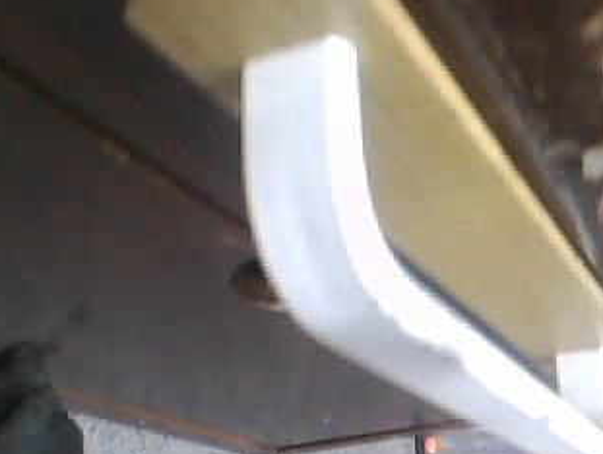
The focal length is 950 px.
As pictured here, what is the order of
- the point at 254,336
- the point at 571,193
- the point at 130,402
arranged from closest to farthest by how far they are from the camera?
the point at 571,193 → the point at 254,336 → the point at 130,402

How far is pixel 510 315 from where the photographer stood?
0.21 meters

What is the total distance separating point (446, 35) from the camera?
121mm

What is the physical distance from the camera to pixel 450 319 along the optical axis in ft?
0.45

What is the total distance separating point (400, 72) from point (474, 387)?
5.3cm

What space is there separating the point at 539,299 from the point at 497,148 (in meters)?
0.07

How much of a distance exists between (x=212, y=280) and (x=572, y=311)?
8.2cm

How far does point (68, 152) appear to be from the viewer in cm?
14.8

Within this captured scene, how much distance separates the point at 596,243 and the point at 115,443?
18.5 centimetres

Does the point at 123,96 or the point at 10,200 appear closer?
the point at 123,96

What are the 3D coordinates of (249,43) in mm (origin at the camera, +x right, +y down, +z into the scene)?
(-6, -23, 118)

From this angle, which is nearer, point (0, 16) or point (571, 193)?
point (0, 16)

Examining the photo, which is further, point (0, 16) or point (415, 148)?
point (415, 148)

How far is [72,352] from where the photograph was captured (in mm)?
238

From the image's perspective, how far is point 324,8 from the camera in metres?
0.11

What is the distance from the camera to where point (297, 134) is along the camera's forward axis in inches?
4.51

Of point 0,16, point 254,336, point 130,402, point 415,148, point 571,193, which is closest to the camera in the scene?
point 0,16

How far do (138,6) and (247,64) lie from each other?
0.60 inches

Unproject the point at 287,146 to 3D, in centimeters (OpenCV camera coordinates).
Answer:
(-0.2, -1.0, 11.5)

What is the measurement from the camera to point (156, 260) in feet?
0.61

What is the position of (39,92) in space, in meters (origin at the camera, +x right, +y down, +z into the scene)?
(-0.036, -0.019, 0.133)

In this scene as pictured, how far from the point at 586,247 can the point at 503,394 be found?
45 millimetres

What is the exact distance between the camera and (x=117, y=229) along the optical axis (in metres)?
0.17
